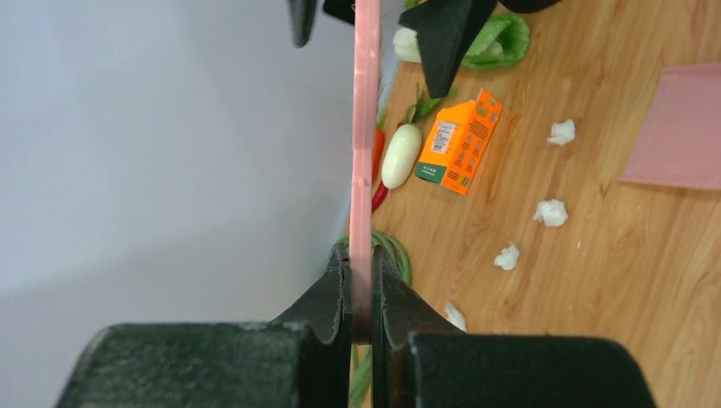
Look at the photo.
Q: What is the length of the orange carton at its widest or tallest, whichever is longer? A rough figure will do.
A: 0.14 meters.
Q: How far do you reckon the orange carton @ (462,131) is from the pink dustpan @ (674,159)? A rough figure will do.
A: 0.26 meters.
Q: How about the orange carton, does it exceed 0.04 meters across? (yes/no)
A: Yes.
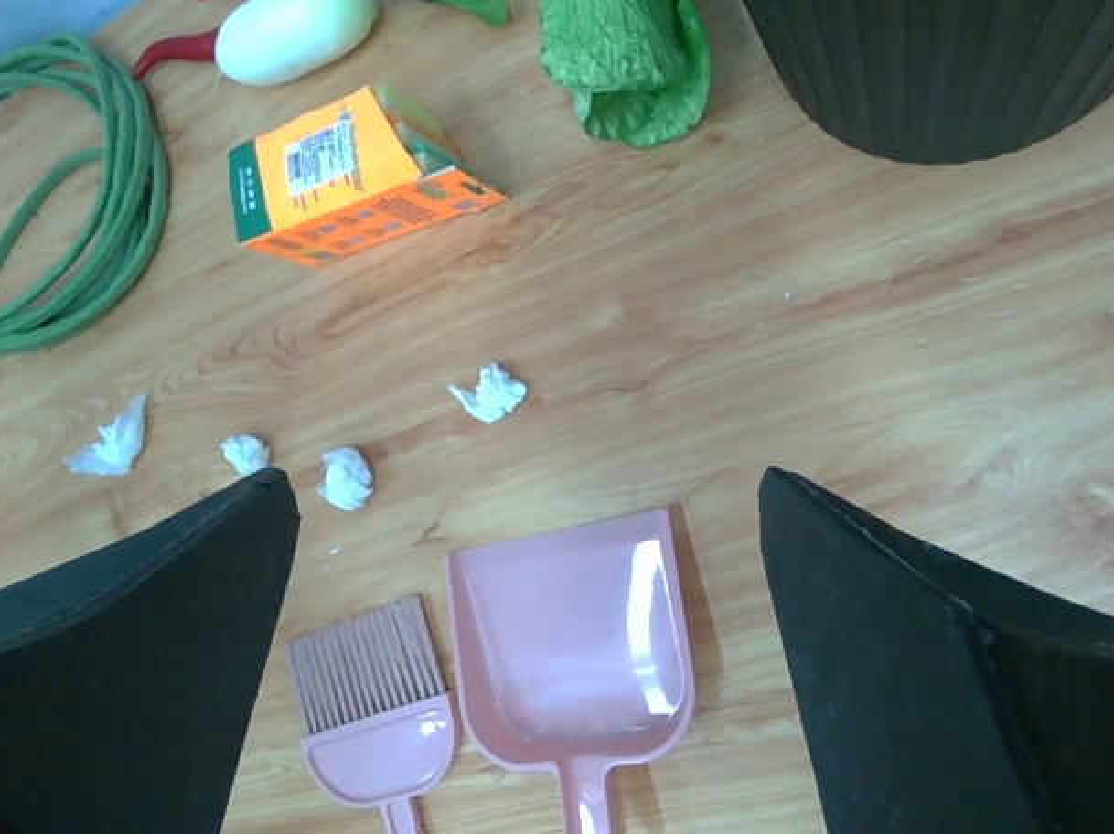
Q: How far do you reckon the pink dustpan @ (564,597) is from the orange carton @ (353,176)? A rough figure will do.
A: 0.27 meters.
